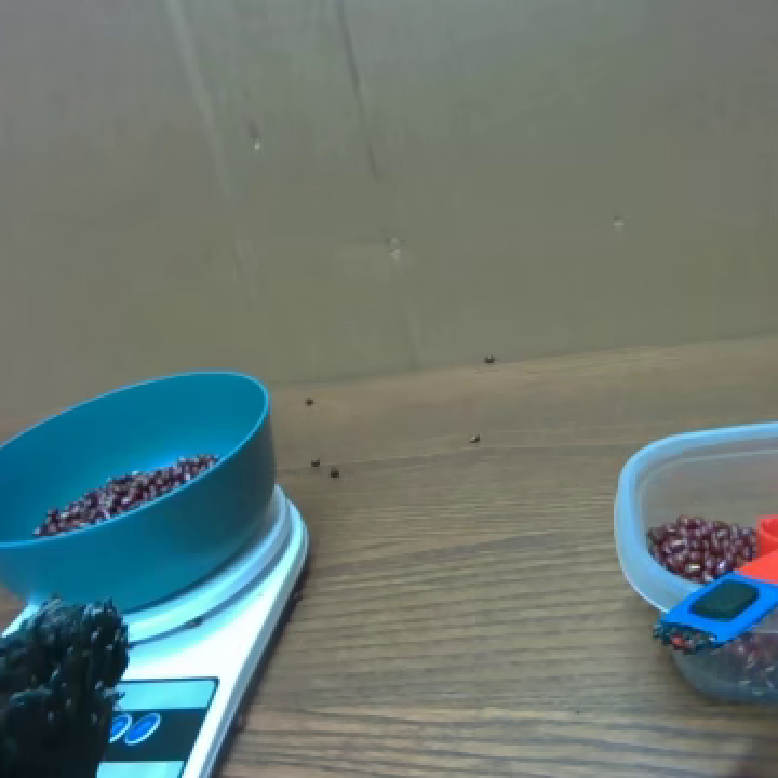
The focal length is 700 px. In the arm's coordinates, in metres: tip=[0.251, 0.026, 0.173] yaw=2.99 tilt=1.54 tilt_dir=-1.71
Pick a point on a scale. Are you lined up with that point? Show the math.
Scale: at (204, 636)
Where the gripper would land if it went straight down: below the image
Error right in the image ≈ -0.163 m
Error up in the image ≈ 0.184 m
Image right, in the arm's axes = (cos(yaw), sin(yaw)) = (cos(2.99), sin(2.99)) = (-0.989, 0.151)
Image up, in the arm's axes = (-sin(yaw), cos(yaw)) = (-0.151, -0.989)
Move = error right × image right + error up × image up = -0.163 × (-0.989, 0.151) + 0.184 × (-0.151, -0.989) = (0.133, -0.207) m
Target = tip + move = (0.251, 0.026) + (0.133, -0.207) = (0.384, -0.181) m
Distance to move = √(0.133² + (-0.207)²) = 0.246 m
Lined up (within 0.02 m)? 0.246 ≥ 0.02, so no
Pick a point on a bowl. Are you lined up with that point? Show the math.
Bowl: at (126, 560)
Where the gripper would land if it went straight down: below the image
Error right in the image ≈ -0.179 m
Error up in the image ≈ 0.178 m
Image right, in the arm's axes = (cos(yaw), sin(yaw)) = (cos(2.99), sin(2.99)) = (-0.989, 0.151)
Image up, in the arm's axes = (-sin(yaw), cos(yaw)) = (-0.151, -0.989)
Move = error right × image right + error up × image up = -0.179 × (-0.989, 0.151) + 0.178 × (-0.151, -0.989) = (0.150, -0.203) m
Target = tip + move = (0.251, 0.026) + (0.150, -0.203) = (0.401, -0.177) m
Distance to move = √(0.150² + (-0.203)²) = 0.252 m
Lined up (within 0.02 m)? 0.252 ≥ 0.02, so no
